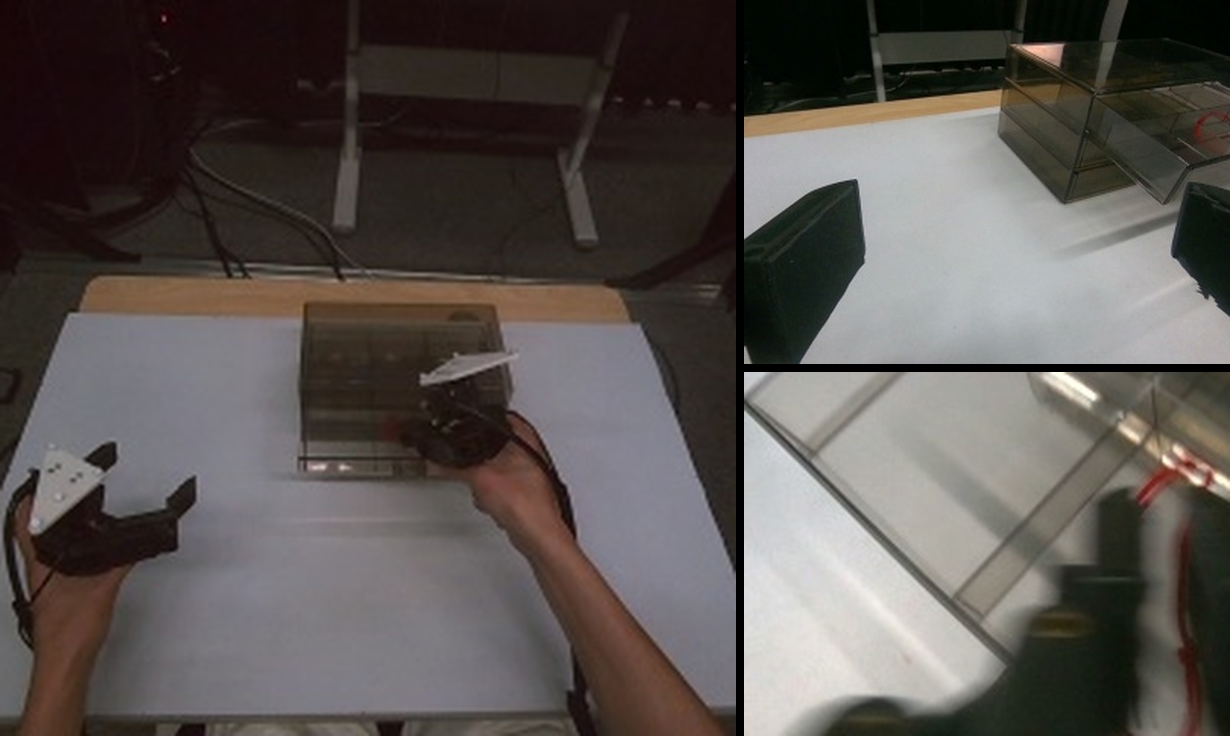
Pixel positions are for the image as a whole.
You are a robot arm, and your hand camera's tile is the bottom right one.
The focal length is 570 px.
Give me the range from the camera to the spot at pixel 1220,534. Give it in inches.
Approx. 3.4 inches
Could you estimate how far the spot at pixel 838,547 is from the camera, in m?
Approx. 0.237 meters
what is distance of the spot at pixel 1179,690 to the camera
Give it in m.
Approx. 0.177 meters
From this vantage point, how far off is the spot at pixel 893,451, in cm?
Approx. 24.8 centimeters
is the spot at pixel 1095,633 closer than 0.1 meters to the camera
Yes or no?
Yes
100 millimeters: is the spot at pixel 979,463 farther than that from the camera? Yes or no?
Yes
